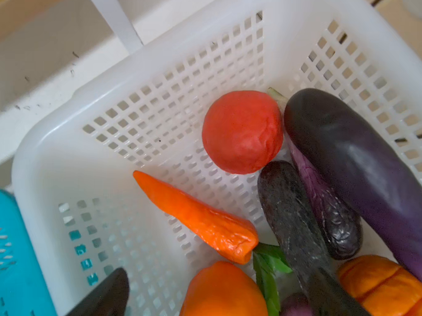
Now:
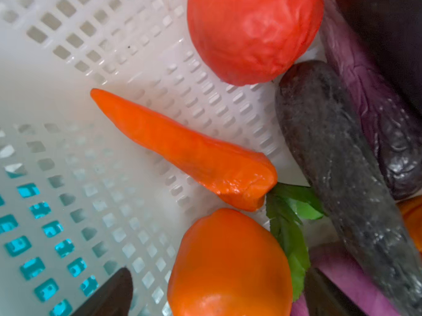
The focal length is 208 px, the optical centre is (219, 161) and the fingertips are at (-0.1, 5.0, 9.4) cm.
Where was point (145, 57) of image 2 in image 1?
[171, 149]
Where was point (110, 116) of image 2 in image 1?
[145, 190]
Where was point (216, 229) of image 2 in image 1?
[215, 276]
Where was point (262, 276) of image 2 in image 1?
[244, 311]
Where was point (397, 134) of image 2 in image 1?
[334, 213]
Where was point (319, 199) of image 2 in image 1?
[285, 256]
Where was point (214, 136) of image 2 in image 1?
[216, 206]
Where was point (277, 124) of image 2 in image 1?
[259, 200]
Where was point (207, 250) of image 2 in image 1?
[208, 290]
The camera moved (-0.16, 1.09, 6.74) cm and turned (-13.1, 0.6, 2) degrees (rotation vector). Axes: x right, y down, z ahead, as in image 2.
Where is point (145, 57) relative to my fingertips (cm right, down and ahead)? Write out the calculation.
Match in image 1: (171, 149)
Lens distortion: small, but non-square pixels can throw off triangulation
Depth ≈ 15.2 cm
Right of the camera ≈ -5.4 cm
Down from the camera ≈ -7.2 cm
Offset = (right, down, depth) - fingertips = (-5.4, -7.2, 15.2) - (-0.1, 5.0, 9.4) = (-5.3, -12.2, 5.8) cm
Would the fingertips close on that exact spot? no
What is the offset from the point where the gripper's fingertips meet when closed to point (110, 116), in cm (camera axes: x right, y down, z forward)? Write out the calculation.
Match in image 1: (145, 190)
Lens distortion: small
Without the rotation = (145, 190) rotated by (13.1, -0.6, -2) degrees = (143, 145)
Shift in x = 143 - 110 = 33 px
Pixels from centre = 143 - 219 = -76 px
Depth = (focal length × move right - pixels from centre × move ahead) / shift = (208 × (-0.16) - (-76) × 6.74) / 33 = (-33.28 - (-512.24)) / 33 = 478.96 / 33 = 14.5 cm
Right of the camera ≈ -7.6 cm
Down from the camera ≈ -2.9 cm
Offset = (right, down, depth) - fingertips = (-7.6, -2.9, 14.5) - (-0.1, 5.0, 9.4) = (-7.5, -7.9, 5.1) cm
Would the fingertips close on that exact spot? no
